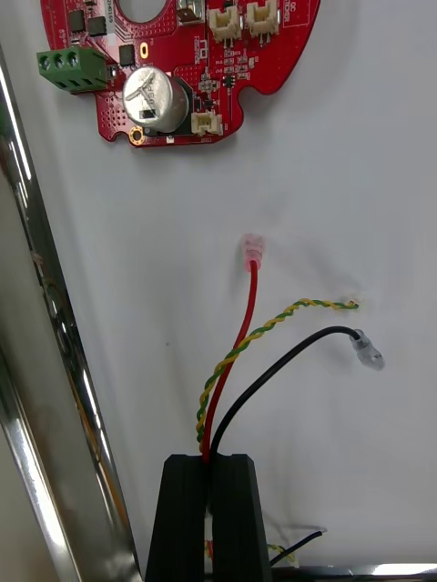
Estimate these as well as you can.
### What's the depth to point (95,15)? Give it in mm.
115 mm

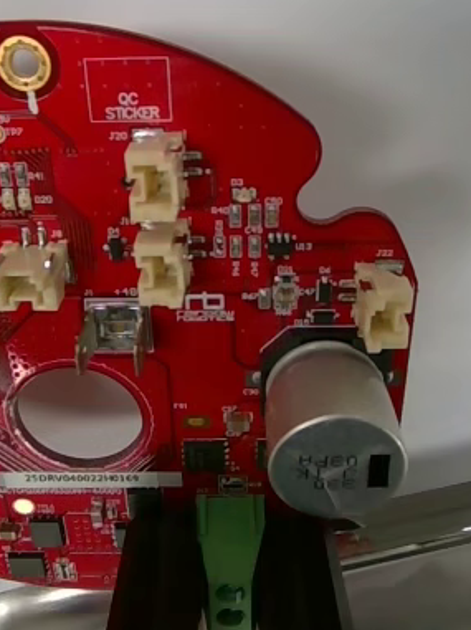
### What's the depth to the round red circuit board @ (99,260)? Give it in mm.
88 mm

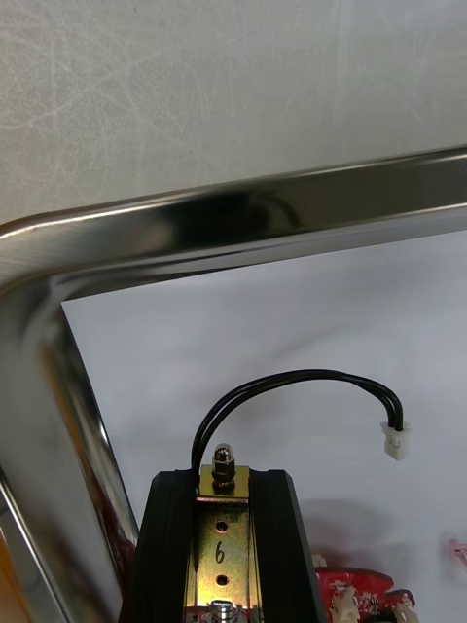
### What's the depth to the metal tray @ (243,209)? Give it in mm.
75 mm

